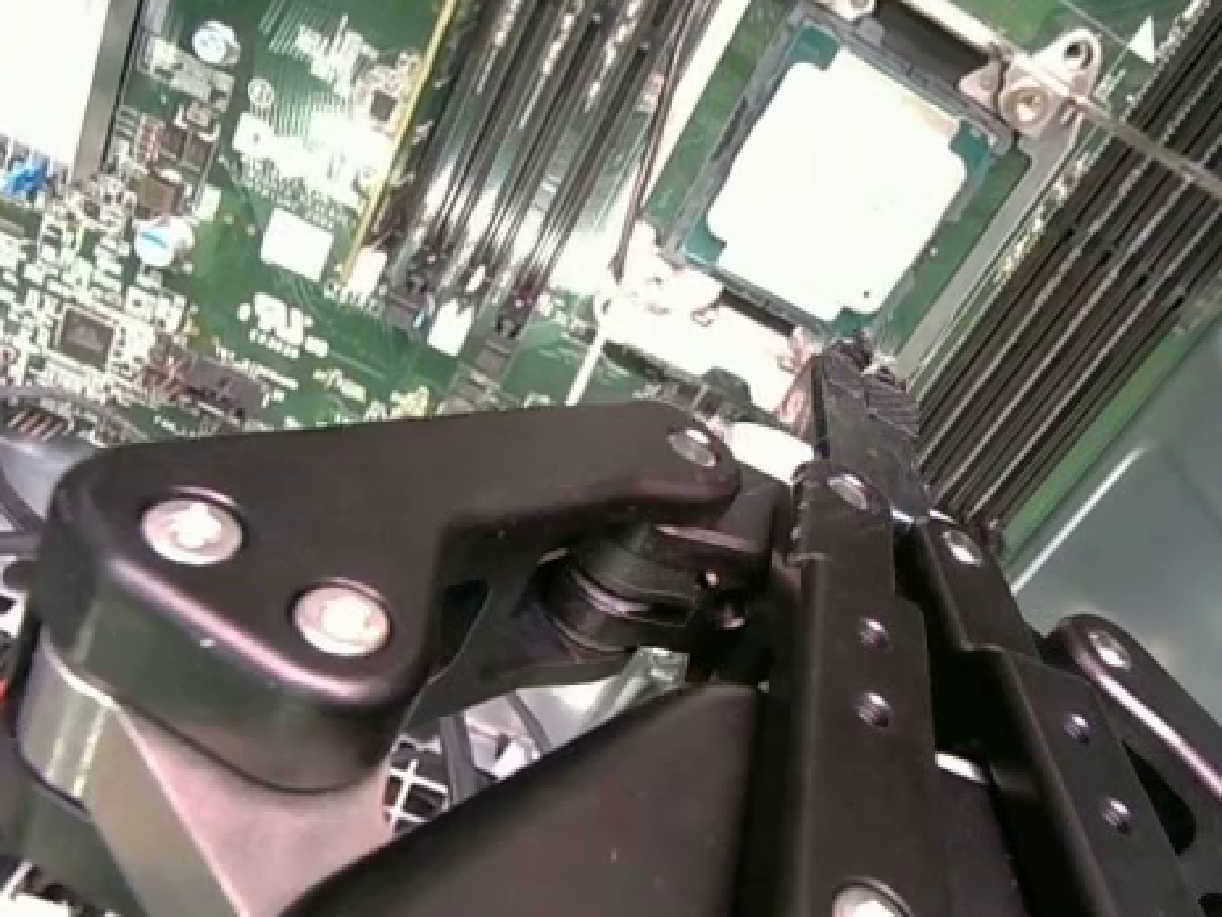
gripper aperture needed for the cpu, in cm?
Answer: 4 cm
